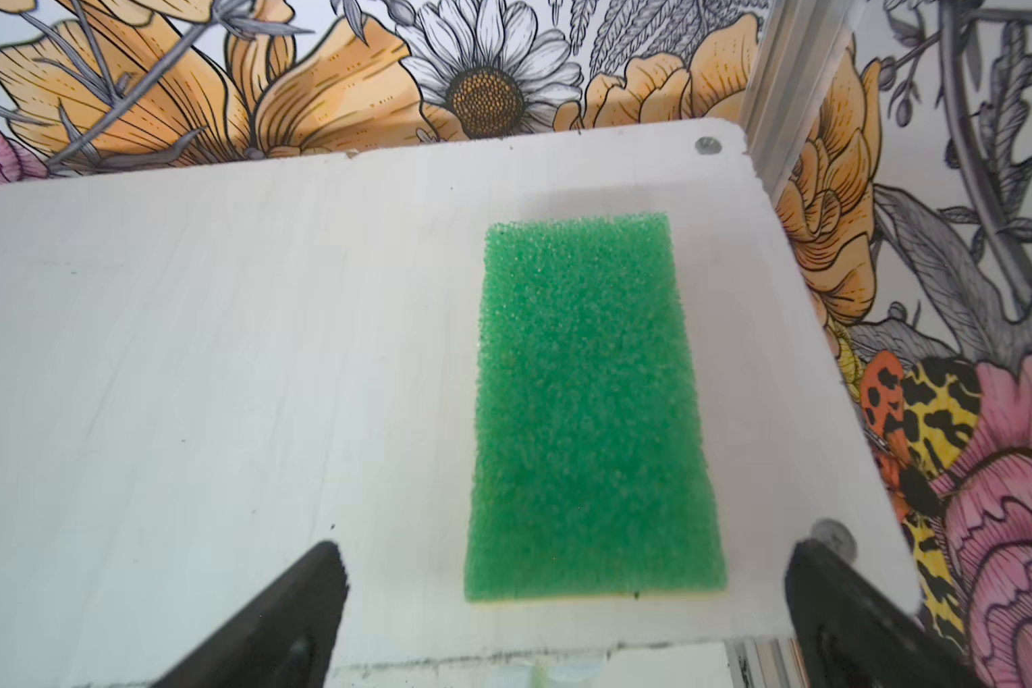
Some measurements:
The length of the green-topped sponge is what (millimeters)?
=> 107 millimetres
Grasp planning: width of the green-topped sponge (millimeters)?
=> 63 millimetres
Give the depth of the green-topped sponge relative to the camera. Report lengths in millimeters.
=> 128 millimetres
